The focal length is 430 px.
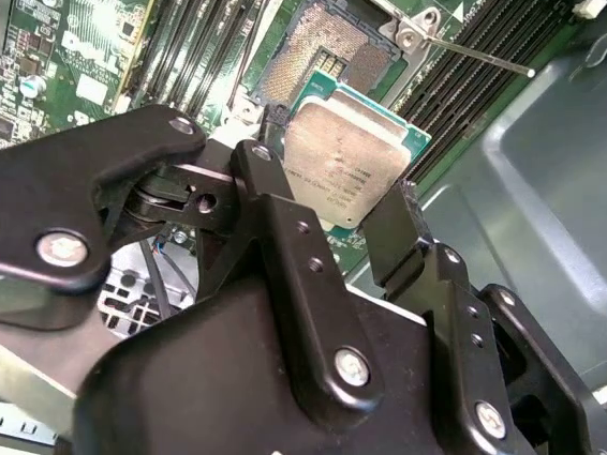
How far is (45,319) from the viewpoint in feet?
0.20

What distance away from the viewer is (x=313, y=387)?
0.06m

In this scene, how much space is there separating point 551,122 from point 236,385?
198 millimetres

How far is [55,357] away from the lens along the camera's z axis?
6.1 centimetres

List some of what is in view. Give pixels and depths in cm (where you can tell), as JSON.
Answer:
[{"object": "loose metal lever", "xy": [478, 58]}, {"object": "cpu", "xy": [349, 155], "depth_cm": 14.7}, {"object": "open dark socket", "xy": [323, 56], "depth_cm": 20.4}]

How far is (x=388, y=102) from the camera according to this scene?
8.63 inches

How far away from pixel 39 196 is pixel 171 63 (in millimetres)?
157

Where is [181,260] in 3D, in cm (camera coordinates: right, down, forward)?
(-8.8, 2.4, 30.7)

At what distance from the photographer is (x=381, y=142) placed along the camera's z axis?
0.14m

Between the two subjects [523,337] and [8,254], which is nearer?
[8,254]

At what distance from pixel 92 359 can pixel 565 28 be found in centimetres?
23.2

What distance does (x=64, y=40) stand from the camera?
0.20 meters

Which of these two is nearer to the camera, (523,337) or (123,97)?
(523,337)

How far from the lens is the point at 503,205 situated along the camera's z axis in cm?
19.7

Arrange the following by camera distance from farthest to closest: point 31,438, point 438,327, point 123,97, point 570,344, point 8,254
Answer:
1. point 31,438
2. point 123,97
3. point 570,344
4. point 438,327
5. point 8,254

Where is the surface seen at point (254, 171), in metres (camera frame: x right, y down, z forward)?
(-0.012, -0.014, 0.106)

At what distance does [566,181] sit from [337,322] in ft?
0.49

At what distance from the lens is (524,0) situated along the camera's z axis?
7.41 inches
